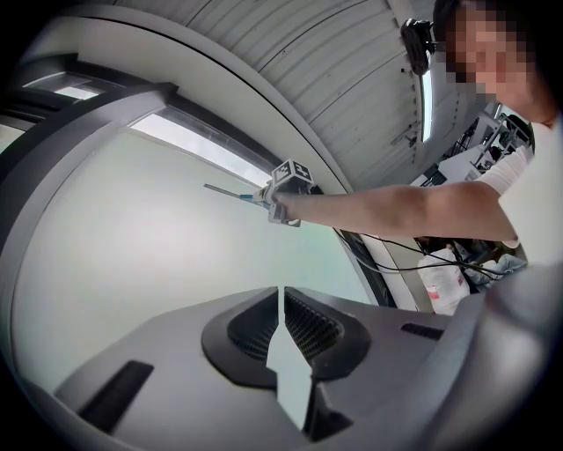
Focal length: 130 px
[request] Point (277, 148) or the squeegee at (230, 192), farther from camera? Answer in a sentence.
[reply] I'd go with point (277, 148).
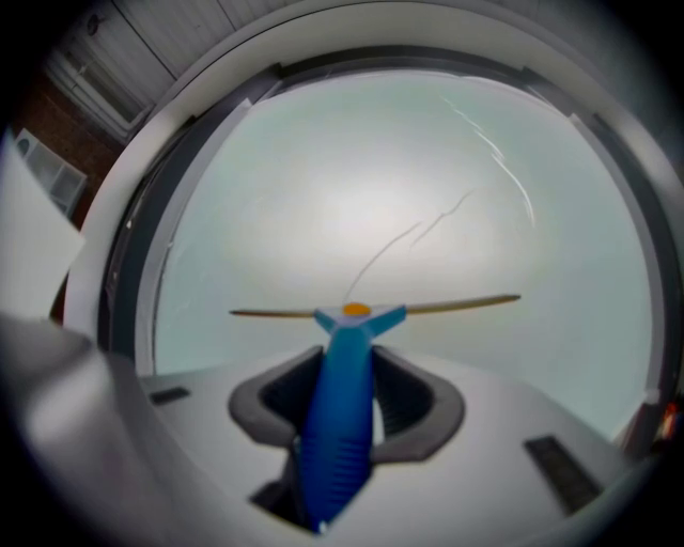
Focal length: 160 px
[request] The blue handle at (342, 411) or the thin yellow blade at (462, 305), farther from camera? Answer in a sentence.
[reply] I'd go with the thin yellow blade.
